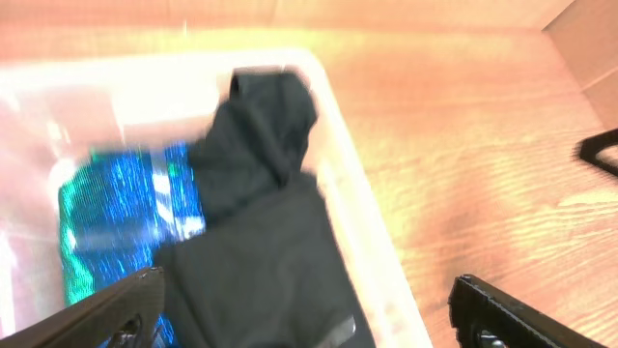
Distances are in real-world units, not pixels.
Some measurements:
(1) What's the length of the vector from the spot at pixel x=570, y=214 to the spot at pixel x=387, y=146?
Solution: approx. 35.4 centimetres
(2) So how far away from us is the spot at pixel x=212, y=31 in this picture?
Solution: approx. 44.1 centimetres
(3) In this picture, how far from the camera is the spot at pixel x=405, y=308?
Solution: approx. 24.3 centimetres
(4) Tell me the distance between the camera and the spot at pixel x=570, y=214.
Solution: approx. 53.0 centimetres
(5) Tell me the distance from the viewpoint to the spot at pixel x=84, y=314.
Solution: approx. 6.4 centimetres
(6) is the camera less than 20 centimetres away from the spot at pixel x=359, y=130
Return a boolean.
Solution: false
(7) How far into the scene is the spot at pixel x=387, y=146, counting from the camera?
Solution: approx. 46.2 centimetres
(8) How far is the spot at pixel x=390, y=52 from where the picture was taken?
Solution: approx. 53.7 centimetres
